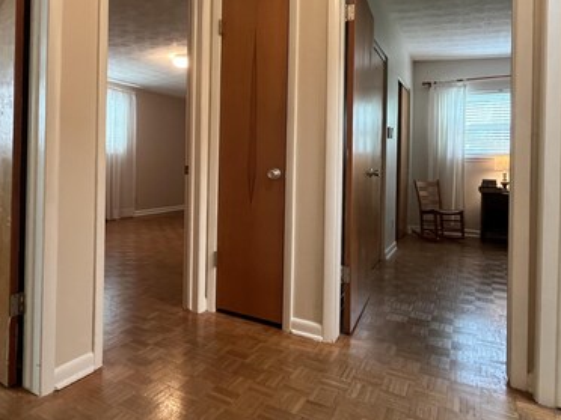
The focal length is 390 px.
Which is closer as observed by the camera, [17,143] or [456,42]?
[17,143]

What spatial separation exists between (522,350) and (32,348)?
210 centimetres

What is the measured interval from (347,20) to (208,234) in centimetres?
153

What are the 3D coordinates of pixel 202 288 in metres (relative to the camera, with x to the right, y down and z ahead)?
(-0.53, 0.50, 2.54)

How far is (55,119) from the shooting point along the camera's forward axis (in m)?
1.43

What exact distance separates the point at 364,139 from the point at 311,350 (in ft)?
4.37

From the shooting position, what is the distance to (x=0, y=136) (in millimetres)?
1464

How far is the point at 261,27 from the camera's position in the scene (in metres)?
2.22

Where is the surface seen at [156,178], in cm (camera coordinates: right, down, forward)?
(-248, -64, 721)

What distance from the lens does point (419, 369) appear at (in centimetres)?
208

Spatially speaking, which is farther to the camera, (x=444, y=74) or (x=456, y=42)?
(x=444, y=74)

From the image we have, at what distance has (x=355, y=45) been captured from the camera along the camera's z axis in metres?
2.20

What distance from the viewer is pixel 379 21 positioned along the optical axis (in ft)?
11.9

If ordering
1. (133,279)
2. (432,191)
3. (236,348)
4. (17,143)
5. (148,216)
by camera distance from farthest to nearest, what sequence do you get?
(148,216)
(432,191)
(133,279)
(236,348)
(17,143)

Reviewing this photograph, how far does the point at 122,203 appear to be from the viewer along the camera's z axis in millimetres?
6481

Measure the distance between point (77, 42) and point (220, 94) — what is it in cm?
102

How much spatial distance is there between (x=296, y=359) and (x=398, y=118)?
148 inches

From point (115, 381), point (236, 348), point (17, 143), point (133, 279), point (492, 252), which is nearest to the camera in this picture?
point (17, 143)

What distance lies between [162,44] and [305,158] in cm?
310

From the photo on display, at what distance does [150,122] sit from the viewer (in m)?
6.97

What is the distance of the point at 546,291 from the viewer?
72.3 inches

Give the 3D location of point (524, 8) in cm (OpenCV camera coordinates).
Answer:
(103, -89, 177)

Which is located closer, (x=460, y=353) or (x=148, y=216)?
(x=460, y=353)
